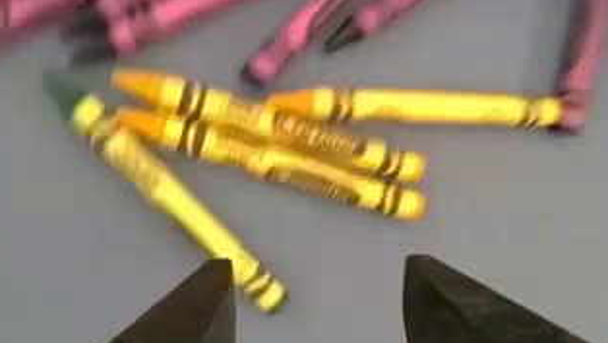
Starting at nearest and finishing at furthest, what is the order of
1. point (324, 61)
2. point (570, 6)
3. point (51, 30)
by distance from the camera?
point (51, 30) < point (324, 61) < point (570, 6)

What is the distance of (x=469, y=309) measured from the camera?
8.7 cm

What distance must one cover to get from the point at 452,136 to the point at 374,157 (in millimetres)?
29

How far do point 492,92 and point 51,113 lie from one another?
13.2 centimetres

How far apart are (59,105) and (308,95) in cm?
6.9

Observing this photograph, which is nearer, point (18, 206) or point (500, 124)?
point (18, 206)

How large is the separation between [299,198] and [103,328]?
67mm

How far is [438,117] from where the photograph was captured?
7.58 inches

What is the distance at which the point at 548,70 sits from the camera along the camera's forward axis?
20.8cm

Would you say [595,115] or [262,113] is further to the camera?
[595,115]

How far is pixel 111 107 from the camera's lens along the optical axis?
0.17 metres

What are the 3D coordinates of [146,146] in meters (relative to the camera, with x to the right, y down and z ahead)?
(-0.045, -0.007, 0.175)

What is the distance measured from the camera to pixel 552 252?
213mm

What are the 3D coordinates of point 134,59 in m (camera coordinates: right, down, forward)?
(-0.047, -0.031, 0.172)

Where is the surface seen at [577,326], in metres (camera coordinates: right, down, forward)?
(0.091, 0.052, 0.218)

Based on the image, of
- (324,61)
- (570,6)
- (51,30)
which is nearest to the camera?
(51,30)

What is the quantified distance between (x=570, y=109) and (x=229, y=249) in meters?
0.11

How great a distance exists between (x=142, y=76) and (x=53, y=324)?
0.07 metres

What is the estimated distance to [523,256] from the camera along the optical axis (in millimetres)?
210

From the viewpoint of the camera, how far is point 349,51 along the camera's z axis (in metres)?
0.19

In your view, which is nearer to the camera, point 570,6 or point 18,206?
point 18,206

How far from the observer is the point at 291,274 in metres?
0.19

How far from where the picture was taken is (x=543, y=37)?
20.7 cm
